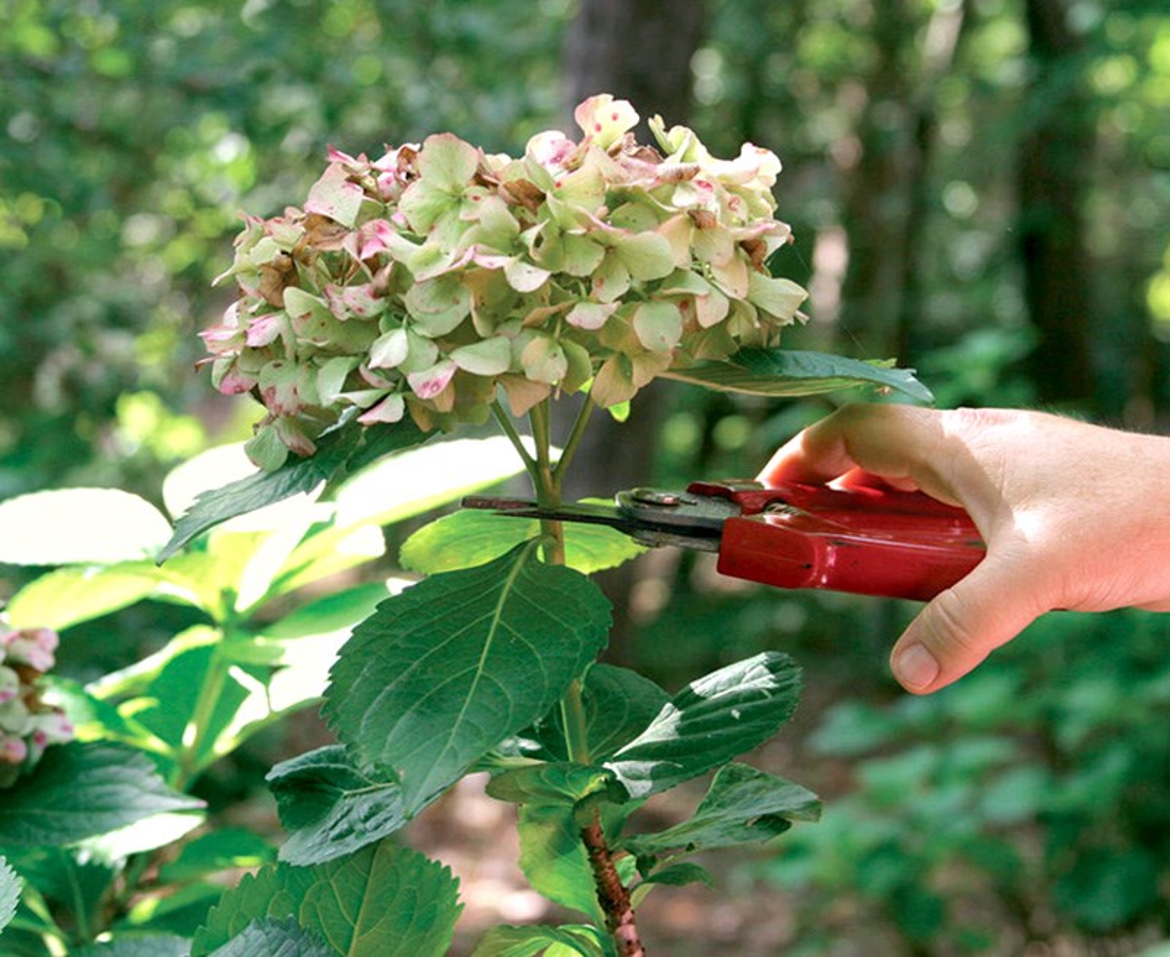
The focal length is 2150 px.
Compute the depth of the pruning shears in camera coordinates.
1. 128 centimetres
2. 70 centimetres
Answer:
2
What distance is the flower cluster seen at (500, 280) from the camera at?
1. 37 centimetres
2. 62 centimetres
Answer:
2
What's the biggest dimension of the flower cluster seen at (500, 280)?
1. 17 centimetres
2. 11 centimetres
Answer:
1
